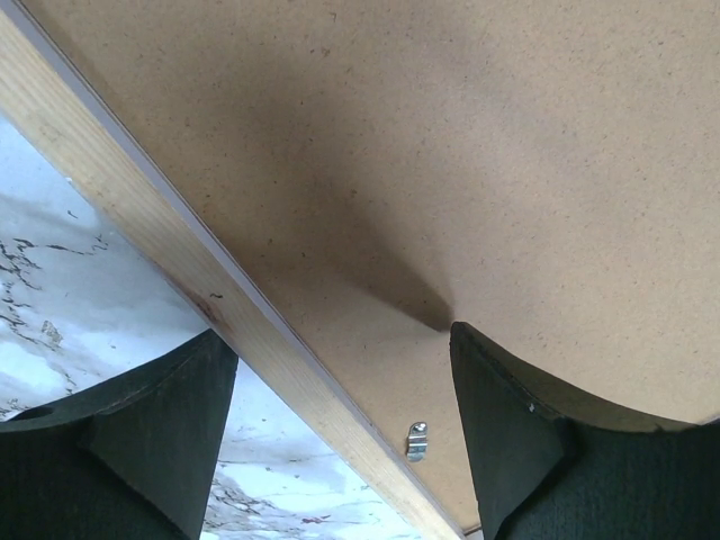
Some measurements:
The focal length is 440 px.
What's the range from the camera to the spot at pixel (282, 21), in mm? 99
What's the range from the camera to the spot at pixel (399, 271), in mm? 141
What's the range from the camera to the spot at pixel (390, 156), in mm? 120
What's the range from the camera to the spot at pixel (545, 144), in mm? 125
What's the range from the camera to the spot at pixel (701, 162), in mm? 137
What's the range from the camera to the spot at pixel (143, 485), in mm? 84
